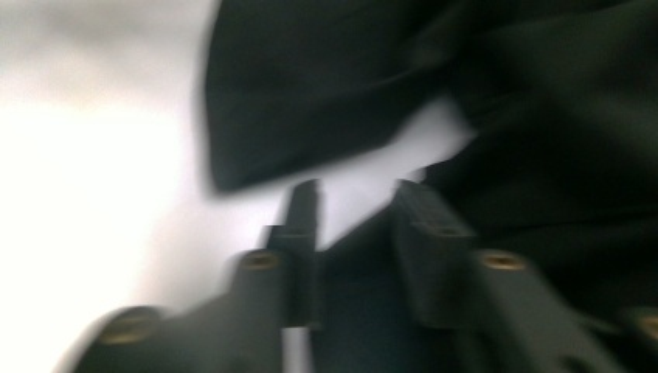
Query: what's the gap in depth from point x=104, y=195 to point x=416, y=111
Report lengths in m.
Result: 0.029 metres
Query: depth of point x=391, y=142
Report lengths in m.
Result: 0.180 metres
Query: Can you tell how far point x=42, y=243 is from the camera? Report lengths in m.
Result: 0.147 metres
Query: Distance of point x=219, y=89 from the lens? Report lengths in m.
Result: 0.181 metres
